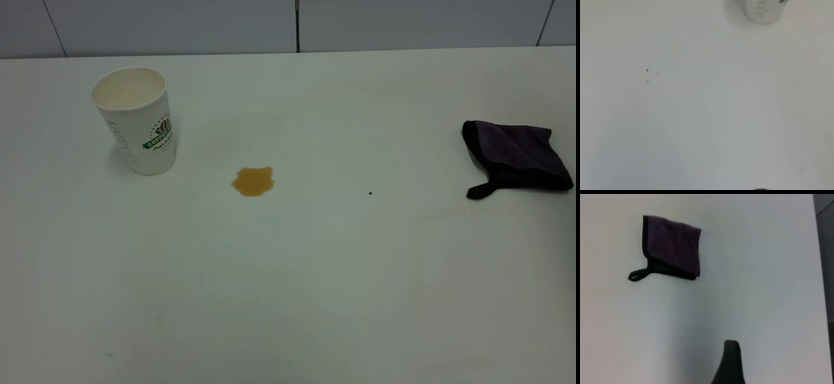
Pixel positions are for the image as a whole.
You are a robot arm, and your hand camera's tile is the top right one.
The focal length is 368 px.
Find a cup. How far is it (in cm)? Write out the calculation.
Pixel: (766, 3)
Endpoints: (745, 4), (786, 4)
Size in the image = 786 - 745 = 41 px
Actual size ~ 6.3 cm
Depth = focal length * actual size / size in the image = 368 * 6.3 / 41 = 56.5 cm
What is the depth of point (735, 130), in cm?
51.5
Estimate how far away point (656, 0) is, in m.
0.62
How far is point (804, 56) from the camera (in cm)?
56.9
